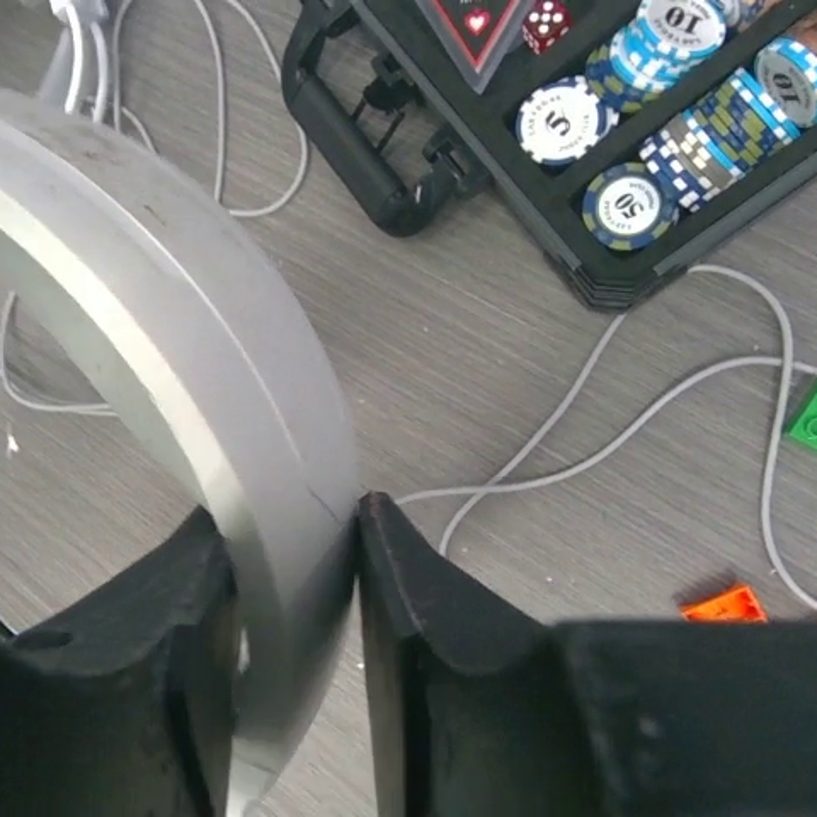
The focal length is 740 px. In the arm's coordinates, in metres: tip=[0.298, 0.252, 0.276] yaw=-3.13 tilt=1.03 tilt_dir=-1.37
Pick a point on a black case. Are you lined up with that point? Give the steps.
Black case: pixel (472, 152)
Where the gripper would land if lowered vertically: (454, 511)
Gap right in the image ≈ 0.020 m
Gap up in the image ≈ 0.173 m
Image right, in the arm's axes = (cos(yaw), sin(yaw)) = (cos(-3.13), sin(-3.13)) = (-1.000, -0.012)
Image up, in the arm's axes = (-sin(yaw), cos(yaw)) = (0.012, -1.000)
Move = gap right × image right + gap up × image up = 0.020 × (-1.000, -0.012) + 0.173 × (0.012, -1.000) = (-0.018, -0.173) m
New position = tip + move = (0.298, 0.252) + (-0.018, -0.173) = (0.280, 0.079) m
Distance to move = √((-0.018)² + (-0.173)²) = 0.174 m
Lined up (within 0.02 m)? 0.174 ≥ 0.02, so no
